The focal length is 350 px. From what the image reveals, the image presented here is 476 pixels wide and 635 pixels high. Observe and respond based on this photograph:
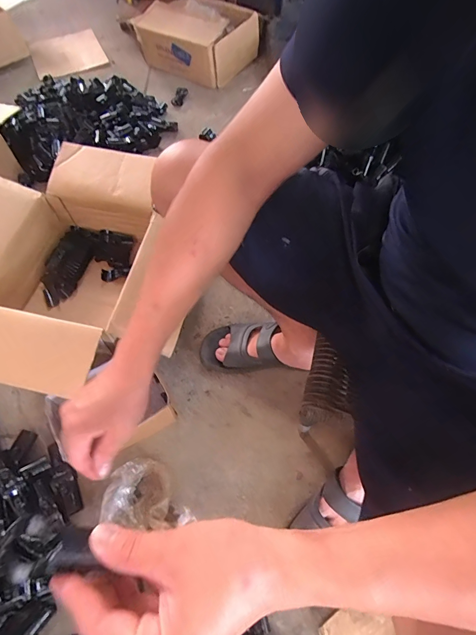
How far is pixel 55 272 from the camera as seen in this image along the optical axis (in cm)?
84.1

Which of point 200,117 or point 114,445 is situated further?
point 200,117

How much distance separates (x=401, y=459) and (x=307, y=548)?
223mm

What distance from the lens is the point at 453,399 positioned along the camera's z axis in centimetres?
41.5

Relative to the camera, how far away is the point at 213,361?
746 millimetres

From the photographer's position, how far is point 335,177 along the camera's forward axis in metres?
0.522

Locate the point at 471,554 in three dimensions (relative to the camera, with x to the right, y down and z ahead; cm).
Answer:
(15.5, 15.7, 23.4)

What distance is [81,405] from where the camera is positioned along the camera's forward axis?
1.244ft

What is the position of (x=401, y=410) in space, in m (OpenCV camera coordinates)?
(0.202, 0.115, 0.436)

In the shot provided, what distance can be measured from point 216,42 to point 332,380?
4.218 ft

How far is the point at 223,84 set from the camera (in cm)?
130.8

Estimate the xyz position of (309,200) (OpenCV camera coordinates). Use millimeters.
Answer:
(99, -161, 488)

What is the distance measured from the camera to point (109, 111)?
1.118 m

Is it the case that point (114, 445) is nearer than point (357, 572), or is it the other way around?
point (357, 572)

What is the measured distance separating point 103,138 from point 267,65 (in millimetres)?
835

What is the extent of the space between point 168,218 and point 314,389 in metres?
0.326

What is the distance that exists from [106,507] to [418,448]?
0.511 metres

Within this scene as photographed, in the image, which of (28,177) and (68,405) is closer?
(68,405)

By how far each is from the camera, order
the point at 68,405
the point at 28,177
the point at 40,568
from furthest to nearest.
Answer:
1. the point at 28,177
2. the point at 40,568
3. the point at 68,405

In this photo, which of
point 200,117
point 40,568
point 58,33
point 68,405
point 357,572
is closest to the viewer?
point 357,572

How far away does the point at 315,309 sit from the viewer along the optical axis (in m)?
0.493

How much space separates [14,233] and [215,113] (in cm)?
81.8

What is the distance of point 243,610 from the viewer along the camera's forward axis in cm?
21.9
